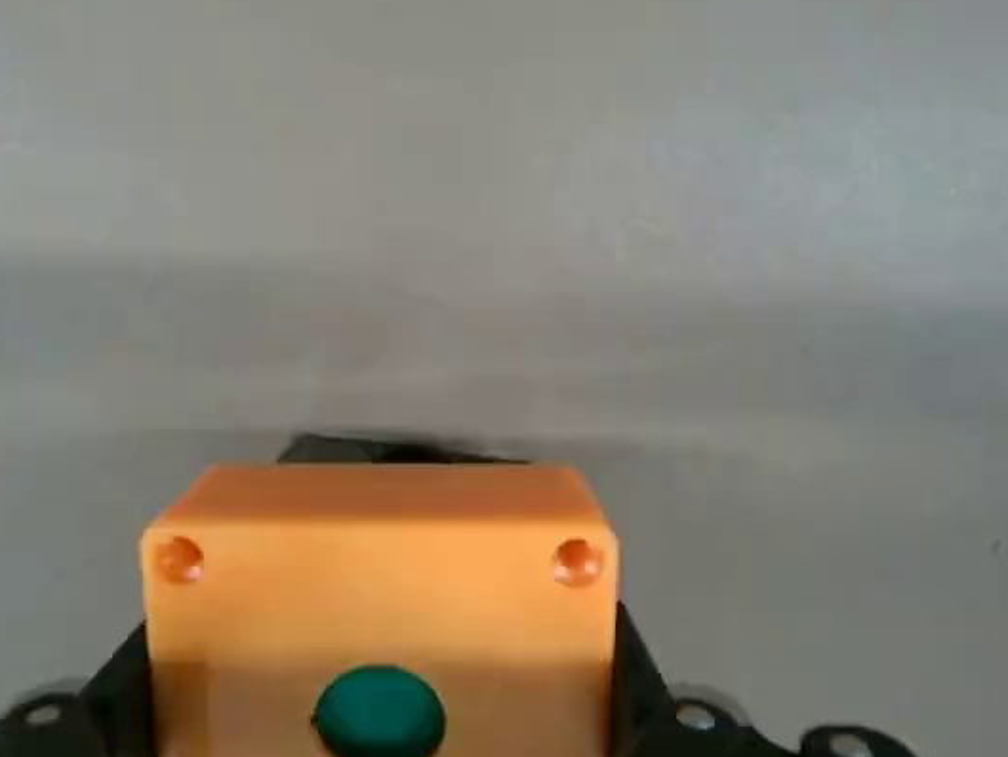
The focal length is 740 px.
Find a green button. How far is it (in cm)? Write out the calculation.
Location: (378, 712)
Endpoints: (311, 719), (444, 719)
Size in pixels = 444 - 311 = 133 px
Physical size: about 2.2 cm
Distance = focal length * physical size / size in pixels = 740 * 2.2 / 133 = 12.2 cm
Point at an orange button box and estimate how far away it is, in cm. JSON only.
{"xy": [378, 597], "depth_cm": 11.6}
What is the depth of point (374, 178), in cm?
18.6
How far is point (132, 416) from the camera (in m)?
0.196
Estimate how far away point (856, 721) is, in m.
0.213
